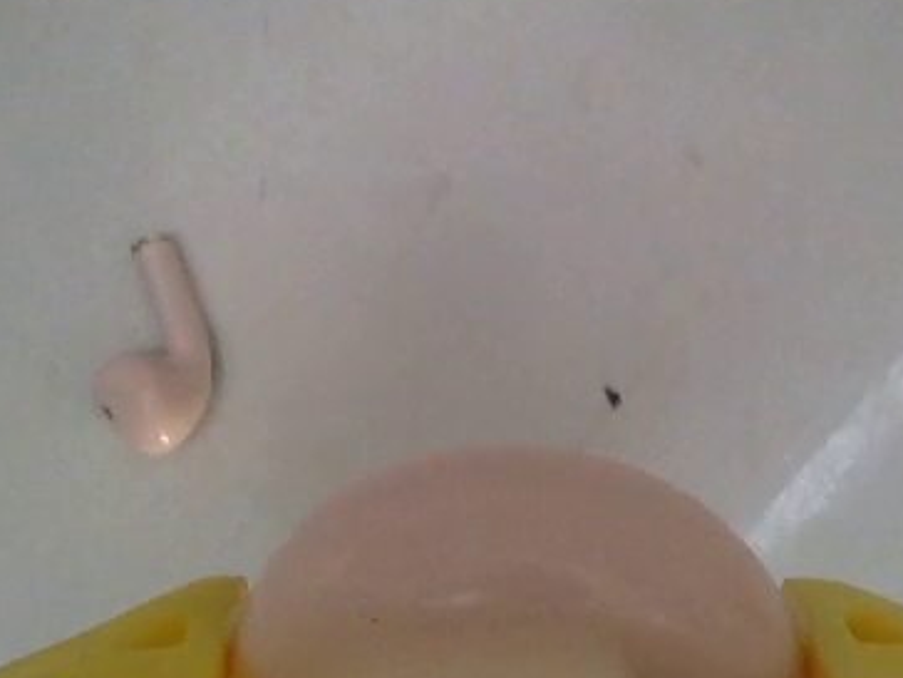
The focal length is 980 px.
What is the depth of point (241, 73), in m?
0.153
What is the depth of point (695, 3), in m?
0.158
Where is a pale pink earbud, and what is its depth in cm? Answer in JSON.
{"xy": [150, 393], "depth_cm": 14.4}
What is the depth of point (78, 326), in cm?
15.1
